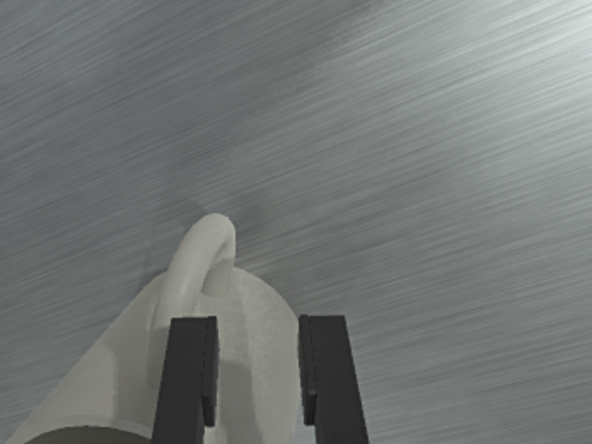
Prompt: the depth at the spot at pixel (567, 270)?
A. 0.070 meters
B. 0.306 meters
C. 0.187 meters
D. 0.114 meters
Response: C

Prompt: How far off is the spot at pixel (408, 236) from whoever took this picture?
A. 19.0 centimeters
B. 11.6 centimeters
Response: A

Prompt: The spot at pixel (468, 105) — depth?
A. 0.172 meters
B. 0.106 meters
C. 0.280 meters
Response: A

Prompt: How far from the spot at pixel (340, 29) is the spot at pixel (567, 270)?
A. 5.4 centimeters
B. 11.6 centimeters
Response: B

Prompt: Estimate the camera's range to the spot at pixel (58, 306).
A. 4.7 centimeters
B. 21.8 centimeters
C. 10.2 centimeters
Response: B

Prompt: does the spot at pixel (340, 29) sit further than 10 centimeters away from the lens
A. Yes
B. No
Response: A

